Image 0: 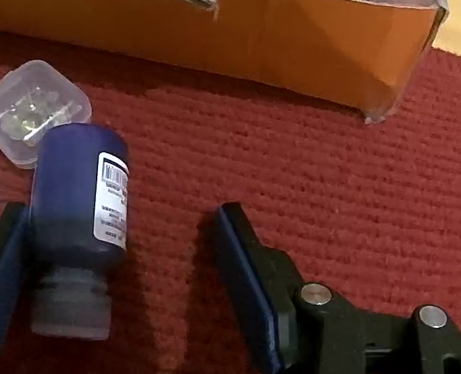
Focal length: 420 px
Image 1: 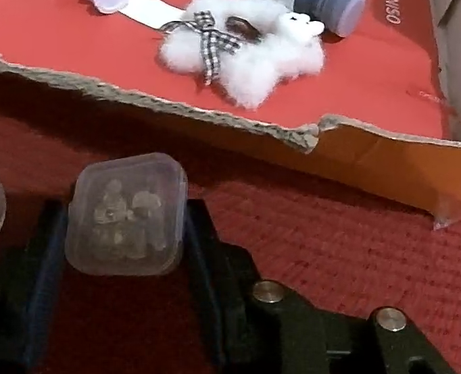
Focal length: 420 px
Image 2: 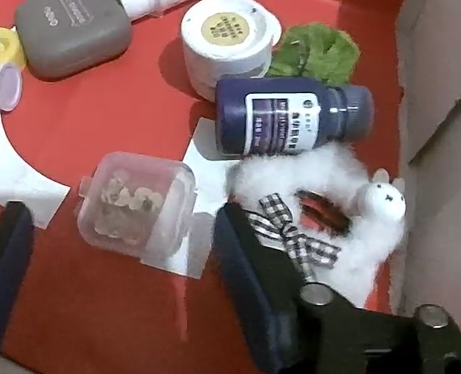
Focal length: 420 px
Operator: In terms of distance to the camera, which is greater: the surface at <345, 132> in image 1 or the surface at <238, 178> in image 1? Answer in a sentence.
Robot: The surface at <238, 178> in image 1 lies farther out.
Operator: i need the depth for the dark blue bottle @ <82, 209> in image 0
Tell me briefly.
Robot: 10.0 cm, roughly.
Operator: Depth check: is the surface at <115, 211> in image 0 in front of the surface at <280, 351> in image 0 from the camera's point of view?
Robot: nope
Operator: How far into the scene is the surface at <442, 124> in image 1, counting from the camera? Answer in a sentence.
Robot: It's about 15.4 cm away.
